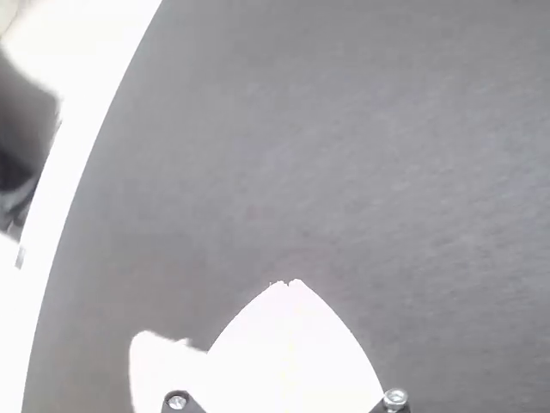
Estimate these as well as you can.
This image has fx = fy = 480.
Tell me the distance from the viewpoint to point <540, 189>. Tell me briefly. The distance between the lens and point <540, 189> is 10.3 in.
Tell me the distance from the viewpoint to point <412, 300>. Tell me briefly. The distance between the lens and point <412, 300> is 11.6 in.
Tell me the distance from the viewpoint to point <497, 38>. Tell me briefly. The distance between the lens and point <497, 38> is 12.1 in.
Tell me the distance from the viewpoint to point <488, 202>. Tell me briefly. The distance between the lens and point <488, 202> is 11.1 in.
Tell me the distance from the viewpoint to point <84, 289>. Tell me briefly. The distance between the lens and point <84, 289> is 20.7 in.
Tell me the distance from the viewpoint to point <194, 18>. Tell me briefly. The distance between the lens and point <194, 18> is 22.6 in.
